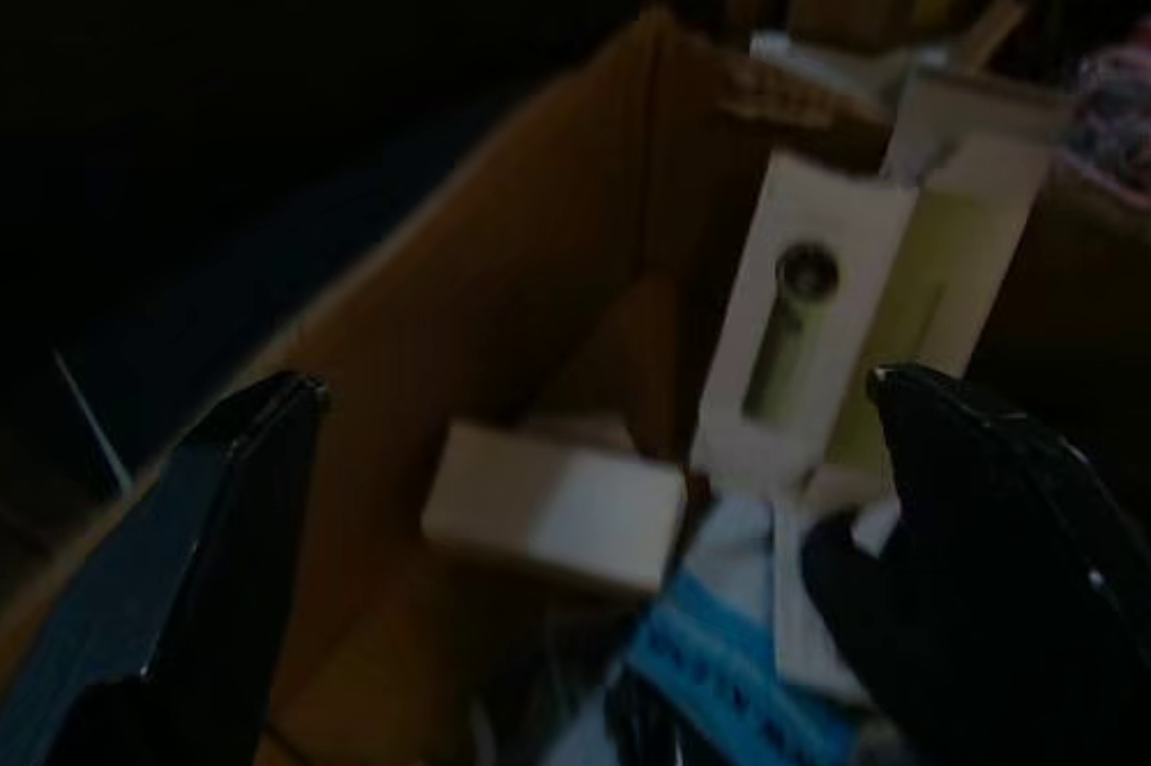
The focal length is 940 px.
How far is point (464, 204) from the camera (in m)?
0.331
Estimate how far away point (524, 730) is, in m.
0.339
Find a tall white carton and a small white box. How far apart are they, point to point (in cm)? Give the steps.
Tall white carton: pixel (843, 303), depth ≈ 34.6 cm
Small white box: pixel (552, 506), depth ≈ 35.7 cm
Gap in the image plane ≈ 13.2 cm
Depth gap = 35.7 − 34.6 = 1.1 cm
Total distance = √(gap in the image plane² + depth gap²) = √(13.2² + 1.1²) = 13.2 cm
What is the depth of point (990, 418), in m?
0.091
